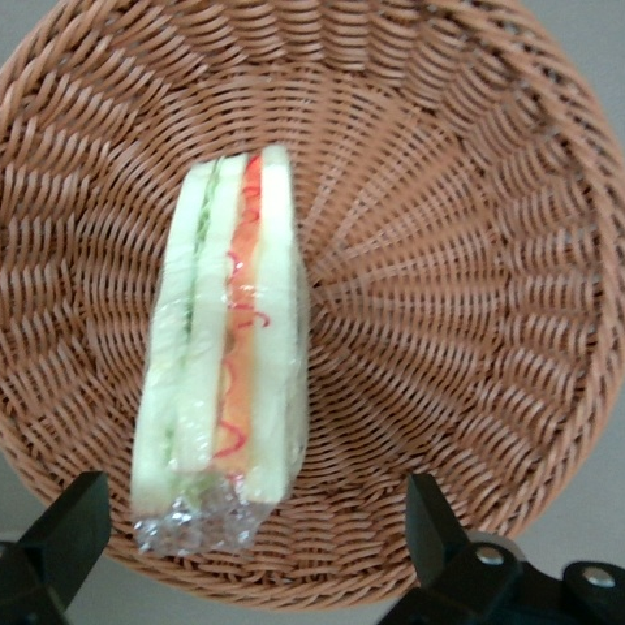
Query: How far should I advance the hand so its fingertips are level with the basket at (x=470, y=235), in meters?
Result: 0.087
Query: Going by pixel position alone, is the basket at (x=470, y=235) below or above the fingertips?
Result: above
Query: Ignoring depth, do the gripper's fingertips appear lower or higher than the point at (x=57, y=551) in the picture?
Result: higher
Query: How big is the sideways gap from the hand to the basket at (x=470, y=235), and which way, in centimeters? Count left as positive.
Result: -9.3
